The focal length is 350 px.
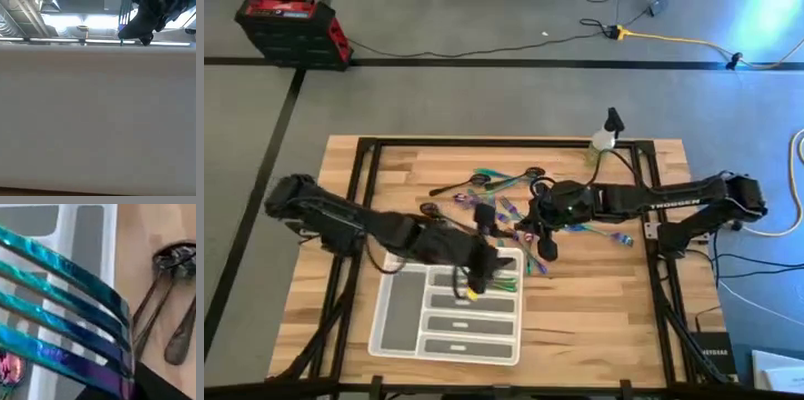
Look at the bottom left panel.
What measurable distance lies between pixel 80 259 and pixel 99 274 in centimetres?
3.3

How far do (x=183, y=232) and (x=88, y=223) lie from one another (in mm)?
117

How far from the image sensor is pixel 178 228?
0.440 m

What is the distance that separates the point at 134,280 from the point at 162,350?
0.300ft

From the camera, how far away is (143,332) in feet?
1.123

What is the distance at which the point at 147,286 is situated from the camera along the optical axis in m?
0.385

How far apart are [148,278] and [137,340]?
0.274ft

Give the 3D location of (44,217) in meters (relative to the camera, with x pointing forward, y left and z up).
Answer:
(0.454, 0.069, 0.107)

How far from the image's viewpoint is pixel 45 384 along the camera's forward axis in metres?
0.308

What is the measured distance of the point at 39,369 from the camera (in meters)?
0.309

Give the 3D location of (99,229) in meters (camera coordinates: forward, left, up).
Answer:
(0.440, -0.002, 0.089)

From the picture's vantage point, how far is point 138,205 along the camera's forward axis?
0.471 m

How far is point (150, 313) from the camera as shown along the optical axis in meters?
0.360

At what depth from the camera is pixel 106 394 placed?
0.262 feet

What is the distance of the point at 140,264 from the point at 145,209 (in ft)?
0.326

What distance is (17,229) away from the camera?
44.1 centimetres

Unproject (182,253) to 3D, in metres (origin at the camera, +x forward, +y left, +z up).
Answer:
(0.402, -0.095, 0.054)
